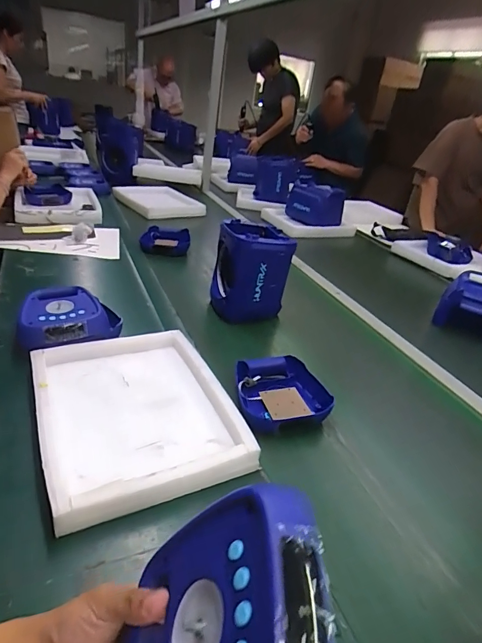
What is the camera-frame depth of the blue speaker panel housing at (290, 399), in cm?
75.8
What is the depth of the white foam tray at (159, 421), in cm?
65.1
